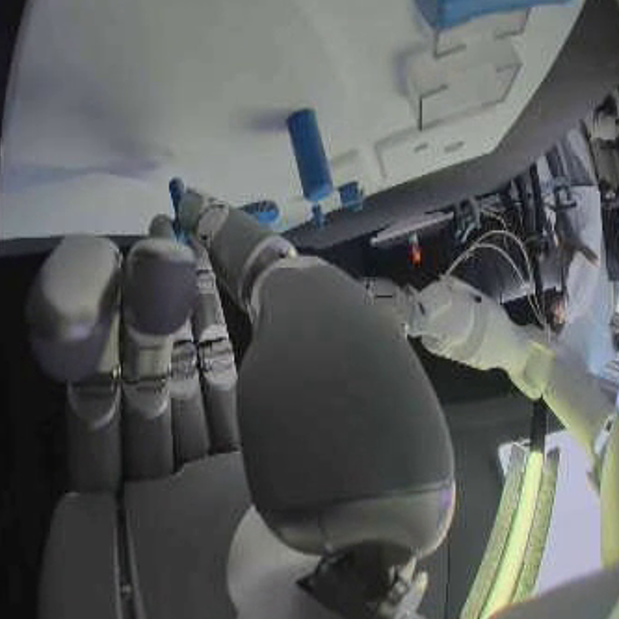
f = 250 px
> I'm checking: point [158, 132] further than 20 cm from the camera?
no
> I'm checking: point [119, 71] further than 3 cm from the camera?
yes
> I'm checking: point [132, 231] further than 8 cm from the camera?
yes
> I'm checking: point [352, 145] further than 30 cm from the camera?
no
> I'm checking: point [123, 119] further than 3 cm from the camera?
yes
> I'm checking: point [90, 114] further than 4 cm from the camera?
yes
